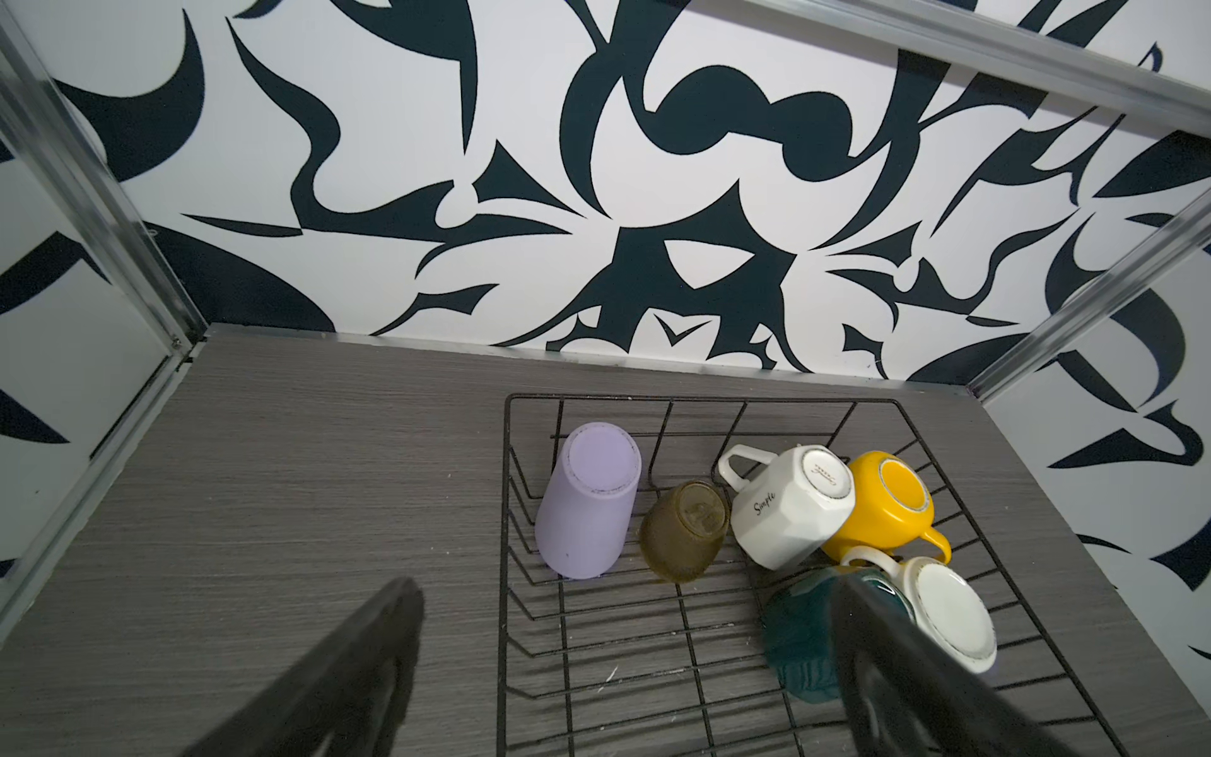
If the white mug near column 792, row 506 were picked up and set down at the lilac tumbler, it would have traveled across the image to the left.
Taking the lilac tumbler as reference, the yellow mug near column 889, row 518 appears on the right side in the photo.
